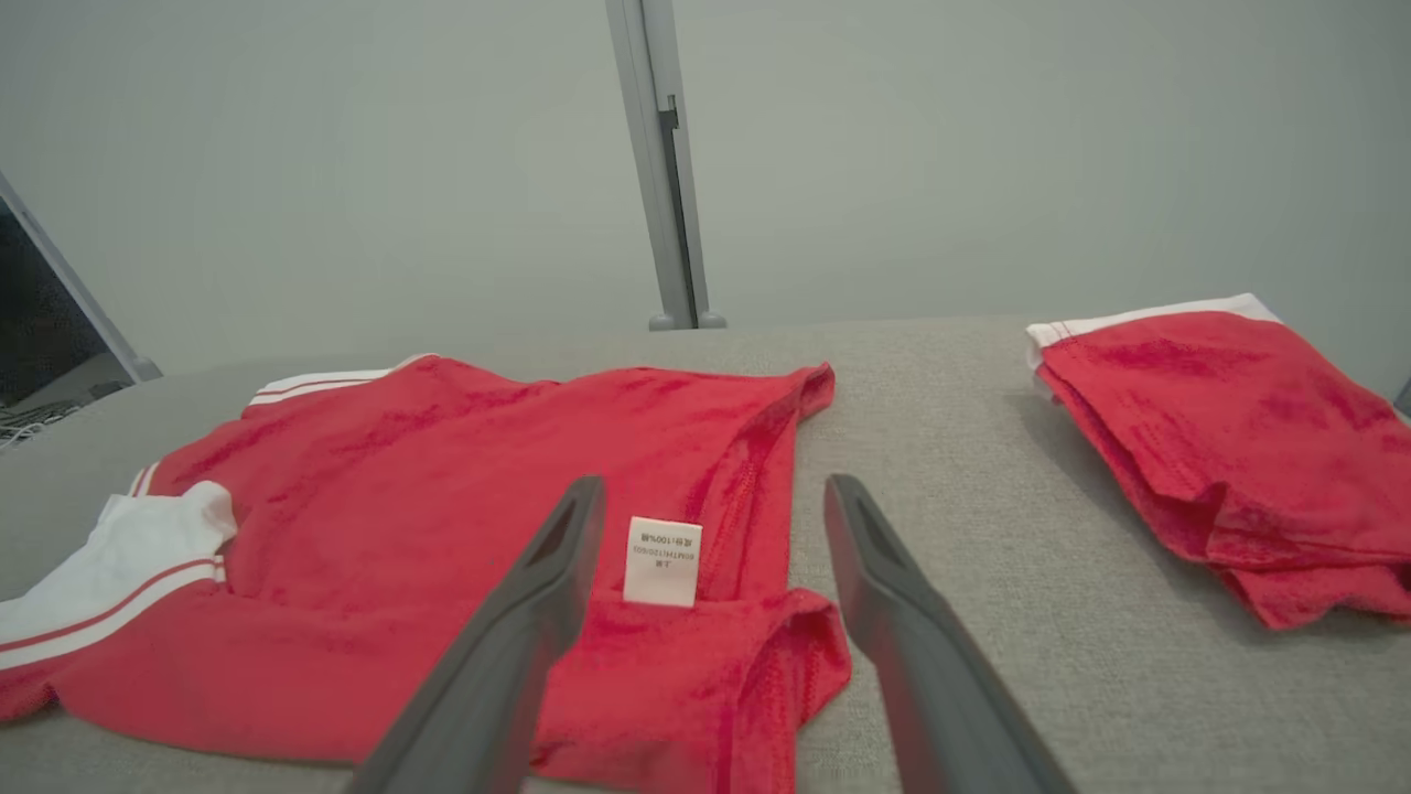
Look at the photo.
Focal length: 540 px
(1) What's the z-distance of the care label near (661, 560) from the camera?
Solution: Maybe 7.5 inches.
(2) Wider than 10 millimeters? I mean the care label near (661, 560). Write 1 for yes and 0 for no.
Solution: 1
